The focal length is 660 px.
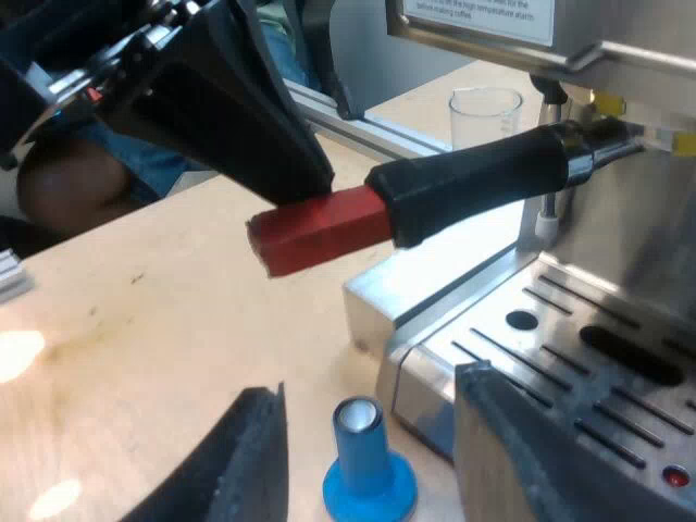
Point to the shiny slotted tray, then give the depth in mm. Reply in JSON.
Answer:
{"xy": [575, 347], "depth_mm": 358}

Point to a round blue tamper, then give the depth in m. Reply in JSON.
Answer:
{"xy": [364, 472], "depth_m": 0.328}

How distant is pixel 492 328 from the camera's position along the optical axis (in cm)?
37.4

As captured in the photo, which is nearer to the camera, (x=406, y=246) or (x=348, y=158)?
(x=406, y=246)

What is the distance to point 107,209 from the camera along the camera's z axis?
120.5cm

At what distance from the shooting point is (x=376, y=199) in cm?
22.9

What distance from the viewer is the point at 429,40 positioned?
0.260 metres

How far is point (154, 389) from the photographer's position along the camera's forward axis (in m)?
0.442

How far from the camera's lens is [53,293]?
53.8 centimetres

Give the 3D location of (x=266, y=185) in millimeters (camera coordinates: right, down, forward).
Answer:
(-32, -31, 231)

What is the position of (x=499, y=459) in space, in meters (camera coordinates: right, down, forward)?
(0.021, 0.028, 0.099)

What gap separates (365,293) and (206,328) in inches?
5.37

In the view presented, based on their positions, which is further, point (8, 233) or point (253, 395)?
point (8, 233)

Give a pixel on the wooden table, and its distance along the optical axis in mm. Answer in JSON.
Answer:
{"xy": [163, 326], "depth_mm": 492}

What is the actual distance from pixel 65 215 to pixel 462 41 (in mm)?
1070

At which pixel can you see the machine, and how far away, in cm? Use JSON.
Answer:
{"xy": [642, 228], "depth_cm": 35.9}

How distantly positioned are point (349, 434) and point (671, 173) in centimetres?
20.3

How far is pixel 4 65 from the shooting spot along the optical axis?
152mm

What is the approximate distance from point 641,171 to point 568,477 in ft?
0.979

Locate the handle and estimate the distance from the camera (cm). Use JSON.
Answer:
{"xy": [477, 185], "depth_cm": 23.8}

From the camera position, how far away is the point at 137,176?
4.027 ft

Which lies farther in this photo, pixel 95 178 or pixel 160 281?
pixel 95 178
